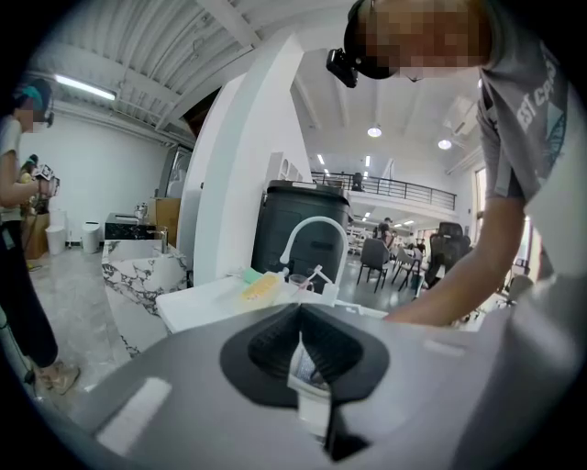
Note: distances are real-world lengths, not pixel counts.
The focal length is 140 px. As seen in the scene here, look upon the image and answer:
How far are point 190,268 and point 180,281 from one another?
0.854m

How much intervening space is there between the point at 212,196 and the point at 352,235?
6.074m

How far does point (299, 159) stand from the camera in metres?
2.966

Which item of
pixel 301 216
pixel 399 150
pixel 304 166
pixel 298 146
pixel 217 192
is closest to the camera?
pixel 217 192

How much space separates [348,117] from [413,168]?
357.9cm

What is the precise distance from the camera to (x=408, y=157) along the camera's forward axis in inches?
182.21

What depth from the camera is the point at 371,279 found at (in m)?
2.558

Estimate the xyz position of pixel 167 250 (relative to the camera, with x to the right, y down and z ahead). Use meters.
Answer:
(-0.822, 0.099, 0.691)

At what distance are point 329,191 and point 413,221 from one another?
7.372 metres

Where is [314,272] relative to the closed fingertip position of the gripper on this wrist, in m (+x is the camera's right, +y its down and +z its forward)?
(0.093, 0.160, 0.658)

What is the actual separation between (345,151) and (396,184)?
2.804m

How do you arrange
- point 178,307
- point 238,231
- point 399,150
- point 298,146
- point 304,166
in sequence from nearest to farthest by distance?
point 178,307 < point 238,231 < point 298,146 < point 304,166 < point 399,150

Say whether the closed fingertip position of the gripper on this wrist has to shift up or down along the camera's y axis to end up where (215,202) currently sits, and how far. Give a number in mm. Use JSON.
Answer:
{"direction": "up", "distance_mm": 200}

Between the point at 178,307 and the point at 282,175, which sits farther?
the point at 282,175

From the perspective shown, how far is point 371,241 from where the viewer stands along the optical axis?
6.453 feet

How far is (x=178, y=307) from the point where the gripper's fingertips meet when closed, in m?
0.446

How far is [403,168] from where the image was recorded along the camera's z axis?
486.9cm

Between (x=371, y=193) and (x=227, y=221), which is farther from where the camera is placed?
(x=371, y=193)

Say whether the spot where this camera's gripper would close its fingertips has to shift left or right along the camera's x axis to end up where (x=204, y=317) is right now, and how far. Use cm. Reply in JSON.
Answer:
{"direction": "left", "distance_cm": 28.4}

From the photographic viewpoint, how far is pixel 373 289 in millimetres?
2094

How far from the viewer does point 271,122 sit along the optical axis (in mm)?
662

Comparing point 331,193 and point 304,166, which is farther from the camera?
point 304,166

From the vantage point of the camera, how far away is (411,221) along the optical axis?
5.599 metres

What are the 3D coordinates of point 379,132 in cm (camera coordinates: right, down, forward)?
(313.0, -386.4, 407.0)

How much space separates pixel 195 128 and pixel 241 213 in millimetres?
2905

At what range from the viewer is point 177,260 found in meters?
0.633

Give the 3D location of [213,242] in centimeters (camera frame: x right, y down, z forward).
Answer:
(-37.7, 3.7, 57.2)
